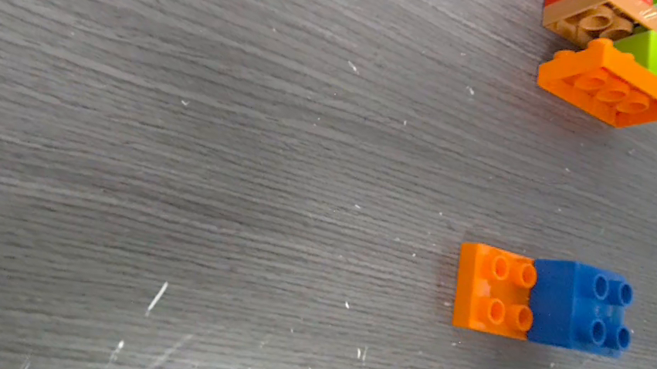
what is distance of the block near 497,275 to the camera
=> about 8 inches
Is the blue square lego brick near 579,295 small enough across to fit a 0.78 inches opening?
=> no
Camera-to-blue square lego brick near 579,295 range?
=> about 8 inches
